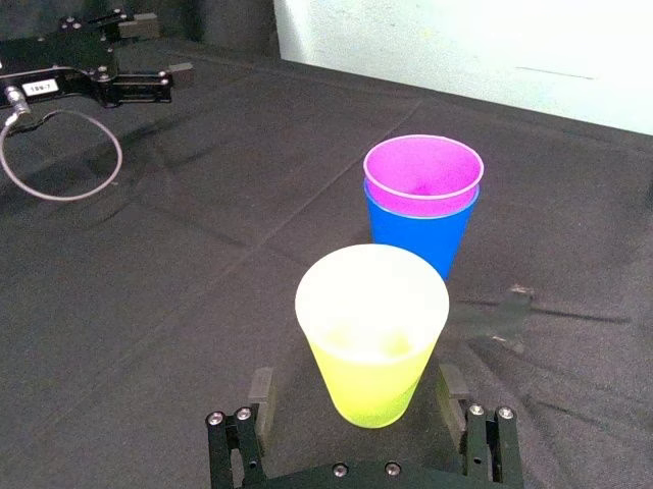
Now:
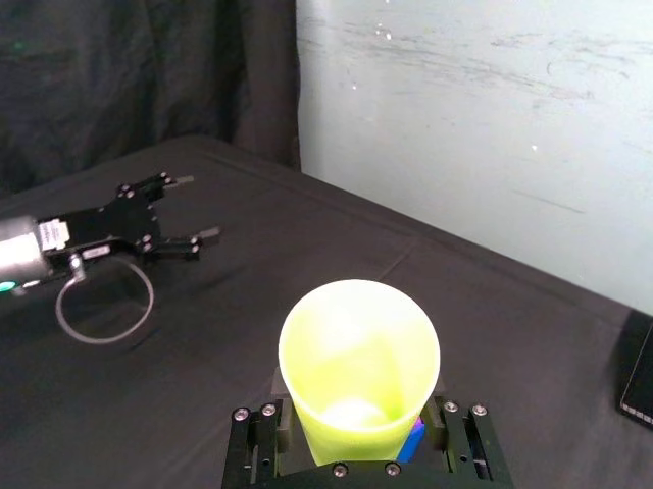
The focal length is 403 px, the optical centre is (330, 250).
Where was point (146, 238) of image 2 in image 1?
[102, 68]
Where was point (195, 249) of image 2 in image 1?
[164, 82]
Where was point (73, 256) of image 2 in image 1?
[11, 88]
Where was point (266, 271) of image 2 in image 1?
[253, 141]
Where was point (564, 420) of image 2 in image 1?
[612, 238]
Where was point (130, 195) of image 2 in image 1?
[76, 26]
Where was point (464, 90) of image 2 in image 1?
out of view
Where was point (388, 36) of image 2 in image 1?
out of view
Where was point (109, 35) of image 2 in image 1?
out of view
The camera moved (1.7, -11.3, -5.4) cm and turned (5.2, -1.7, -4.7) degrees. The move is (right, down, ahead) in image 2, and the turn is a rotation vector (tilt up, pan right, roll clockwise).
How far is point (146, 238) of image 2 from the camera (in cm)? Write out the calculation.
Match in image 1: (102, 68)
Lens distortion: small
Corrected for the turn = (102, 68) rotated by (-5.2, 1.7, 4.7) degrees = (139, 96)
Disparity in y = 96 - 238 = -142 px
Pixels from centre = 96 - 250 = -154 px
Depth = (focal length * move down - pixels from centre * move ahead) / disparity = (403 * (-11.3) - (-154) * (-5.4)) / (-142) = (-4553.9 - 831.6) / (-142) = -5385.5 / (-142) = 37.9 cm
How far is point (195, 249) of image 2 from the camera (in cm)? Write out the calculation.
Match in image 1: (164, 82)
Lens distortion: small
Corrected for the turn = (164, 82) rotated by (-5.2, 1.7, 4.7) degrees = (195, 113)
Disparity in y = 113 - 249 = -136 px
Pixels from centre = 113 - 250 = -137 px
Depth = (focal length * move down - pixels from centre * move ahead) / disparity = (403 * (-11.3) - (-137) * (-5.4)) / (-136) = (-4553.9 - 739.8) / (-136) = -5293.7 / (-136) = 38.9 cm
